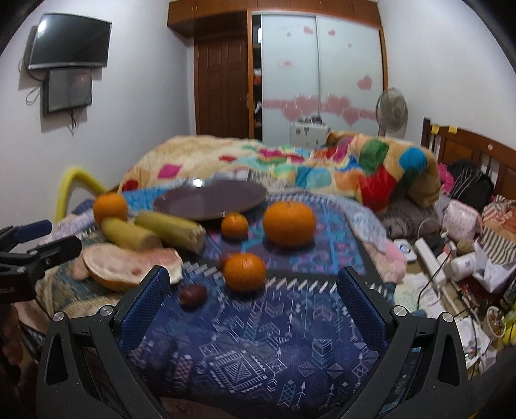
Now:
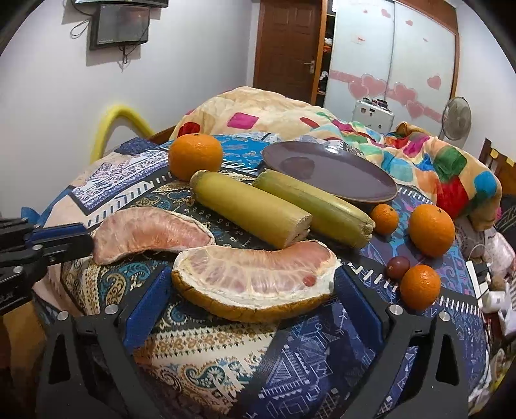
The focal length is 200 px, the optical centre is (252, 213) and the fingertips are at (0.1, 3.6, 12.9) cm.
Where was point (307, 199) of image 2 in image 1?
[158, 224]
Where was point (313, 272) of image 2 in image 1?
[144, 266]
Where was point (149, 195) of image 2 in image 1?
[82, 240]
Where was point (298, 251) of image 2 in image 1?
[146, 255]
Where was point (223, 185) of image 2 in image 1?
[114, 225]
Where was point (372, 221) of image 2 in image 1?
[198, 229]
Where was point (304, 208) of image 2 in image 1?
[156, 230]
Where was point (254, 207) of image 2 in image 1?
[125, 235]
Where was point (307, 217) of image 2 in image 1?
[150, 235]
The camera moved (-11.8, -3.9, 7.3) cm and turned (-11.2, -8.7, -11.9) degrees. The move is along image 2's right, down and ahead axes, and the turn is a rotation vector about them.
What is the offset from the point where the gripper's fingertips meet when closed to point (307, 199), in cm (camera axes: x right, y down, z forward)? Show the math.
In image 1: (158, 224)
Lens distortion: too large to triangulate
Estimated depth ≈ 15.5 cm
Right of the camera = (x - centre x) * depth / focal length = (307 - 252) * 15.5 / 200 = 4.3 cm
Down from the camera = (y - centre y) * depth / focal length = (199 - 213) * 15.5 / 200 = -1.1 cm
From the fingertips = (right, down, depth) - fingertips = (4.3, -1.1, 15.5) - (0.1, 3.6, 12.9) = (4.2, -4.7, 2.6) cm
Is that point where the fingertips would close? no
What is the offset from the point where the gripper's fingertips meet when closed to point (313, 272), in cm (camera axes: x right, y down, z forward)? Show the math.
In image 1: (144, 266)
Lens distortion: too large to triangulate
Estimated depth ≈ 11.1 cm
Right of the camera ≈ 3.7 cm
Down from the camera ≈ 3.5 cm
From the fingertips = (right, down, depth) - fingertips = (3.7, 3.5, 11.1) - (0.1, 3.6, 12.9) = (3.6, -0.1, -1.8) cm
Is that point where the fingertips would close? maybe
